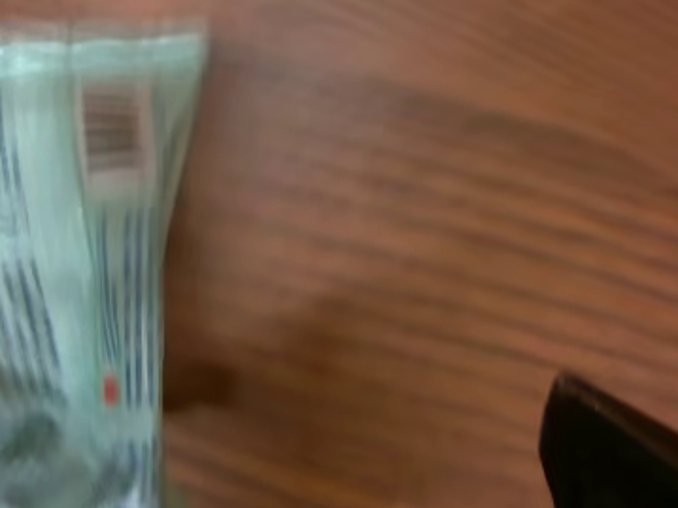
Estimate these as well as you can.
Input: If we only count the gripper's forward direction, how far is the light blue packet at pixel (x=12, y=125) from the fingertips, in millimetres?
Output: Close to 65 mm.
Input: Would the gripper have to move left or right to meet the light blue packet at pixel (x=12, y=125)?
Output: Should be left.
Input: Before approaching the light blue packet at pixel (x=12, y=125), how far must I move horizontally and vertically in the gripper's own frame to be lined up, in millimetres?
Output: Move the gripper 58 mm to the left and 23 mm up.
